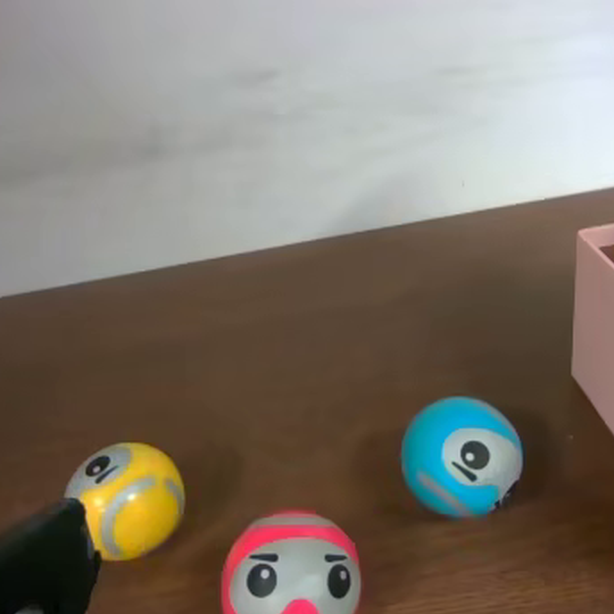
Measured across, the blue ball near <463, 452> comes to 55 mm.
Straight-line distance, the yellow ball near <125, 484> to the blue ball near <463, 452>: 161 mm.
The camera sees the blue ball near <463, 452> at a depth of 263 mm.
